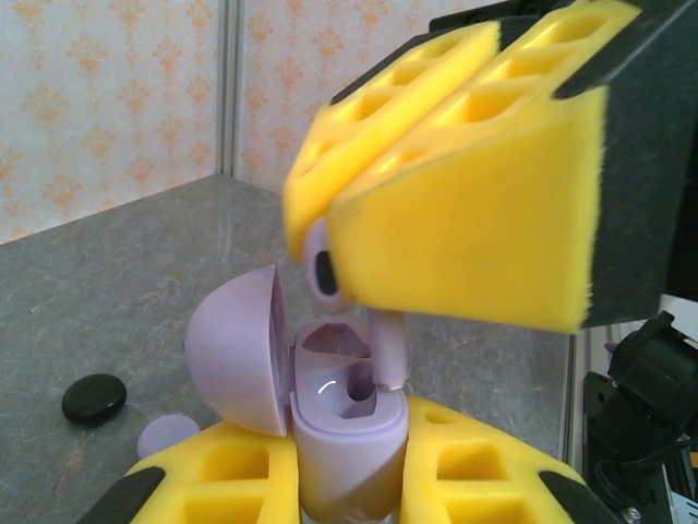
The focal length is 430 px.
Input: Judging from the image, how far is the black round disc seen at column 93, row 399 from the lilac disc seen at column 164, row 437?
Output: ~0.076 m
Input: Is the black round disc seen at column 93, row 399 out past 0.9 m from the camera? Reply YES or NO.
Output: NO
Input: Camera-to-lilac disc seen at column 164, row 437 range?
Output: ~0.344 m
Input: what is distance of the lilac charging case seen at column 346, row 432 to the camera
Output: ~0.065 m
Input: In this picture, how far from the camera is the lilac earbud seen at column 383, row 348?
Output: ~0.071 m
